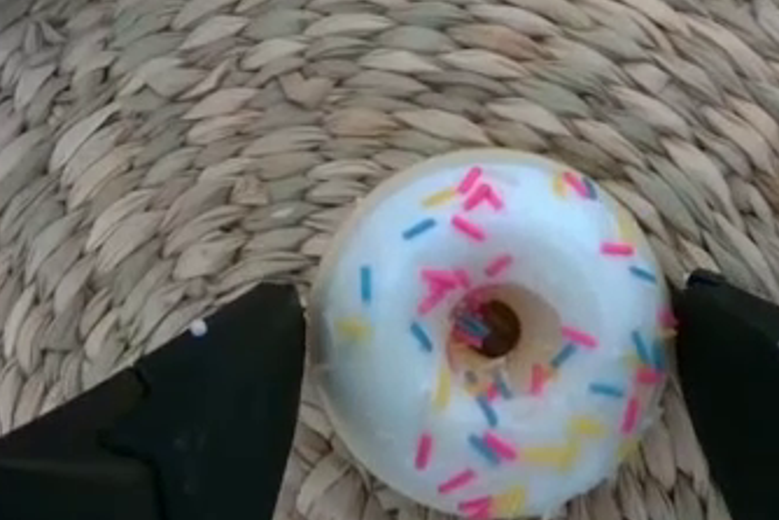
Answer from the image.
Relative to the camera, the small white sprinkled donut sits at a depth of 10 cm.
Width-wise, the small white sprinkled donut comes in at 5 cm.
